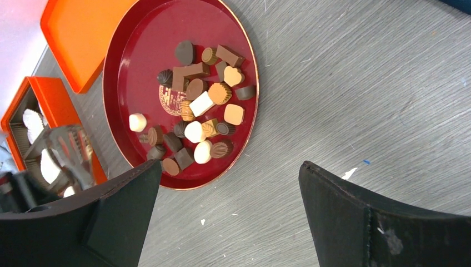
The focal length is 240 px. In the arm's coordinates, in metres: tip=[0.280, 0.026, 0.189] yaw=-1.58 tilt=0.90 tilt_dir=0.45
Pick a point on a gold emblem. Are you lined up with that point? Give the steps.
Gold emblem: at (170, 97)
Where the gripper would land if lowered vertically: (298, 138)
Gap right in the image ≈ -0.204 m
Gap up in the image ≈ 0.058 m
Image right, in the arm's axes = (cos(yaw), sin(yaw)) = (cos(-1.58), sin(-1.58)) = (-0.009, -1.000)
Image up, in the arm's axes = (-sin(yaw), cos(yaw)) = (1.000, -0.009)
Move = gap right × image right + gap up × image up = -0.204 × (-0.009, -1.000) + 0.058 × (1.000, -0.009) = (0.060, 0.203) m
New position = tip + move = (0.280, 0.026) + (0.060, 0.203) = (0.340, 0.229) m
Length of the move = √(0.060² + 0.203²) = 0.212 m
Lined up (within 0.02 m)? 0.212 ≥ 0.02, so no
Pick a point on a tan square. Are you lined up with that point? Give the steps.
Tan square: at (234, 111)
Where the gripper would land if lowered vertically: (298, 138)
Gap right in the image ≈ -0.083 m
Gap up in the image ≈ 0.034 m
Image right, in the arm's axes = (cos(yaw), sin(yaw)) = (cos(-1.58), sin(-1.58)) = (-0.009, -1.000)
Image up, in the arm's axes = (-sin(yaw), cos(yaw)) = (1.000, -0.009)
Move = gap right × image right + gap up × image up = -0.083 × (-0.009, -1.000) + 0.034 × (1.000, -0.009) = (0.035, 0.083) m
New position = tip + move = (0.280, 0.026) + (0.035, 0.083) = (0.315, 0.109) m
Length of the move = √(0.035² + 0.083²) = 0.090 m
Lined up (within 0.02 m)? 0.090 ≥ 0.02, so no
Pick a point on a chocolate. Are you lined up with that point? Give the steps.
Chocolate: at (174, 144)
Where the gripper would land if lowered vertically: (298, 138)
Gap right in the image ≈ -0.187 m
Gap up in the image ≈ -0.016 m
Image right, in the arm's axes = (cos(yaw), sin(yaw)) = (cos(-1.58), sin(-1.58)) = (-0.009, -1.000)
Image up, in the arm's axes = (-sin(yaw), cos(yaw)) = (1.000, -0.009)
Move = gap right × image right + gap up × image up = -0.187 × (-0.009, -1.000) + (-0.016) × (1.000, -0.009) = (-0.014, 0.187) m
New position = tip + move = (0.280, 0.026) + (-0.014, 0.187) = (0.266, 0.213) m
Length of the move = √((-0.014)² + 0.187²) = 0.188 m
Lined up (within 0.02 m)? 0.188 ≥ 0.02, so no
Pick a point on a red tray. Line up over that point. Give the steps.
Red tray: at (161, 22)
Where the gripper would land if lowered vertically: (298, 138)
Gap right in the image ≈ -0.219 m
Gap up in the image ≈ 0.177 m
Image right, in the arm's axes = (cos(yaw), sin(yaw)) = (cos(-1.58), sin(-1.58)) = (-0.009, -1.000)
Image up, in the arm's axes = (-sin(yaw), cos(yaw)) = (1.000, -0.009)
Move = gap right × image right + gap up × image up = -0.219 × (-0.009, -1.000) + 0.177 × (1.000, -0.009) = (0.179, 0.217) m
New position = tip + move = (0.280, 0.026) + (0.179, 0.217) = (0.459, 0.243) m
Length of the move = √(0.179² + 0.217²) = 0.281 m
Lined up to begin with (within 0.02 m)? 0.281 ≥ 0.02, so no
